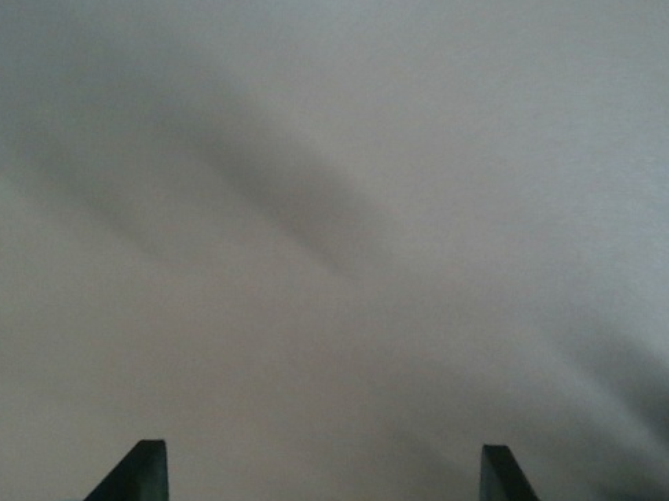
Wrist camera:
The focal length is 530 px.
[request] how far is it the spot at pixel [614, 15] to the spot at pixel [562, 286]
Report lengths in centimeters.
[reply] 12.8
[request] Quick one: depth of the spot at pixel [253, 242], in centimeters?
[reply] 29.0
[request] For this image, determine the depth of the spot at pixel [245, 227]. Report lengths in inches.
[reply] 11.3
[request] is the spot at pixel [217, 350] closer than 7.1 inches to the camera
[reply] no
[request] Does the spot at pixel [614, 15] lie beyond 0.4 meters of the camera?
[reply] no
